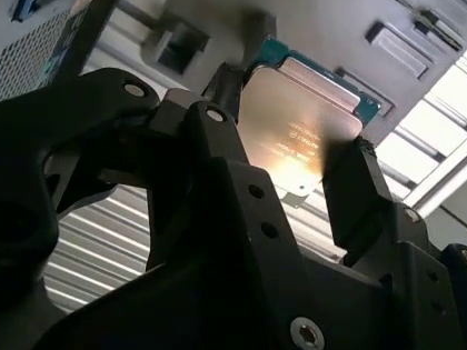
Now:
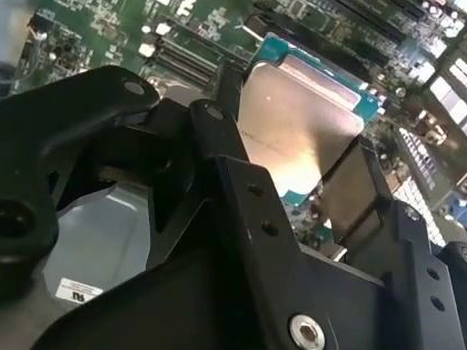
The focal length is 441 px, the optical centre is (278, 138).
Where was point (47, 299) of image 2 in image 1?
on the gripper
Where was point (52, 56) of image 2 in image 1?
out of view
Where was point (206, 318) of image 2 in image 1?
on the gripper
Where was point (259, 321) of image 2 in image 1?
on the gripper
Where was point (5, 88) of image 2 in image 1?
out of view
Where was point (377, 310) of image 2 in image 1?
on the gripper
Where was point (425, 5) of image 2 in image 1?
out of view
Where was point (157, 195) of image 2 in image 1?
on the gripper
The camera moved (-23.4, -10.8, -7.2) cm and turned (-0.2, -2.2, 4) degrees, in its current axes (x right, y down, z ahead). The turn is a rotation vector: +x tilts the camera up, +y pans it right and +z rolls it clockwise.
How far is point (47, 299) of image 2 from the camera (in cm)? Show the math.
Same point in image 1: it moves with the camera, so can't triangulate
Estimated depth ~ 6.2 cm
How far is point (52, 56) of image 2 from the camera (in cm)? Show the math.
Same point in image 1: out of view, so can't triangulate
Estimated depth ~ 32.4 cm
